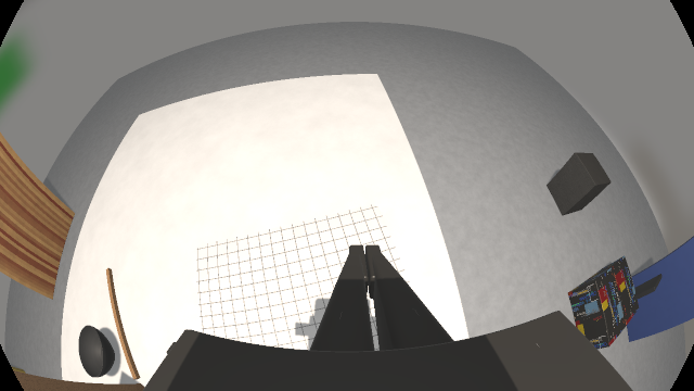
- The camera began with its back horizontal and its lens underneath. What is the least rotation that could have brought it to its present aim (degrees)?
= 34
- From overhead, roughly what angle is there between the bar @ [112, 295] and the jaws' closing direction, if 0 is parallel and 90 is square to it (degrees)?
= 52
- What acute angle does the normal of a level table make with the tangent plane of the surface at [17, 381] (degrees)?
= 0
